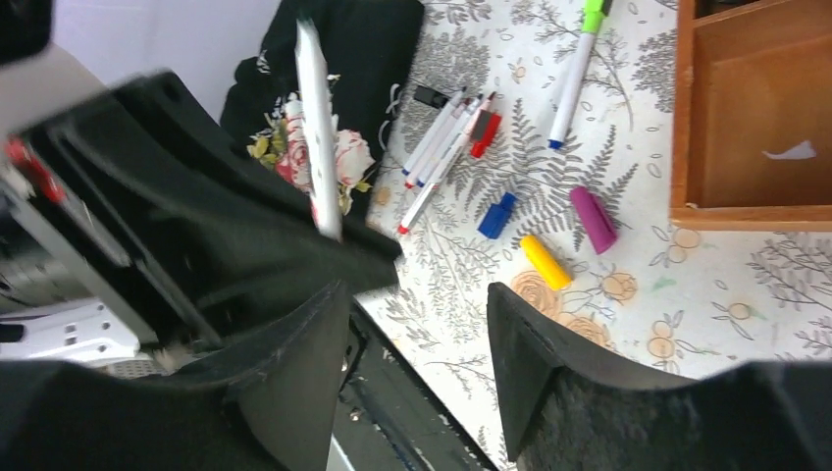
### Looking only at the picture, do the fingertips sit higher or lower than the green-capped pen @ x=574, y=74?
Lower

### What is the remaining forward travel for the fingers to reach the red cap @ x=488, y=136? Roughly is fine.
17 centimeters

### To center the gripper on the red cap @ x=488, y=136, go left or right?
Right

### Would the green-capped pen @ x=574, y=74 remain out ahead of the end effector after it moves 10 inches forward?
Nope

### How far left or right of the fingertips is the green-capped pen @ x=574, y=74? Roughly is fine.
10 centimeters right

